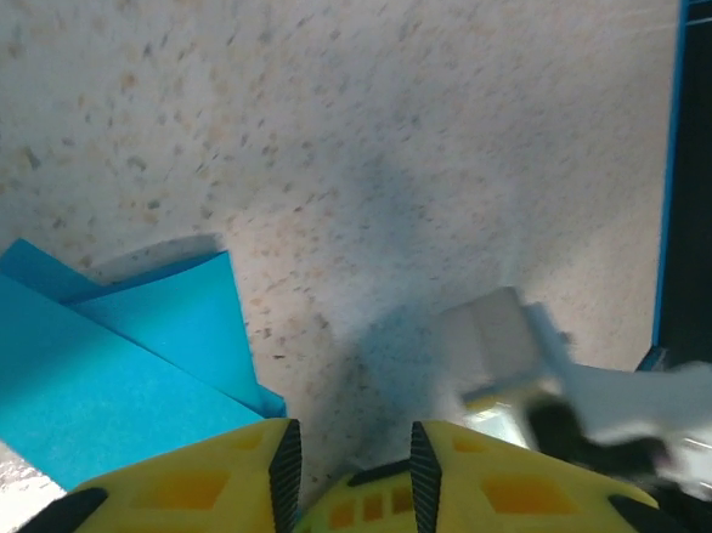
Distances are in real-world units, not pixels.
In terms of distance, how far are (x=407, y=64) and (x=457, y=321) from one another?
0.10 metres

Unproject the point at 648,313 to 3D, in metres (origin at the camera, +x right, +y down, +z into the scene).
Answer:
(0.310, 0.050, 0.502)

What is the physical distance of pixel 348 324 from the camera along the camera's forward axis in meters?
0.18

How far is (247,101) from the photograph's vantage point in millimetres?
134

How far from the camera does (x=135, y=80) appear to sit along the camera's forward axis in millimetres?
112

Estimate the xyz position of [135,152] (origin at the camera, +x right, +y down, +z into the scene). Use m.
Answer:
(-0.054, -0.028, 0.114)

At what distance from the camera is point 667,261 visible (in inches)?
21.29

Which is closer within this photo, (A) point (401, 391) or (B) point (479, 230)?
(A) point (401, 391)

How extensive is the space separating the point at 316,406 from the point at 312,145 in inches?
3.60

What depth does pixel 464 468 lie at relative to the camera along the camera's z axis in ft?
0.23

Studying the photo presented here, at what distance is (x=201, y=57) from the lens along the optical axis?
12.2 cm

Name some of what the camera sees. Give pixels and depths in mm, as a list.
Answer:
- layered paper (95, 364): 113 mm

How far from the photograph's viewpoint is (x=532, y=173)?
265mm

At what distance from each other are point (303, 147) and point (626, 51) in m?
0.32

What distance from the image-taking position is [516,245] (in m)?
0.26

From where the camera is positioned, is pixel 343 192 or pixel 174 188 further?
pixel 343 192

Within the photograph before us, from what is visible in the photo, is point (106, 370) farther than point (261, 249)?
No

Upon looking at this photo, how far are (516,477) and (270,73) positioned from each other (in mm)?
121
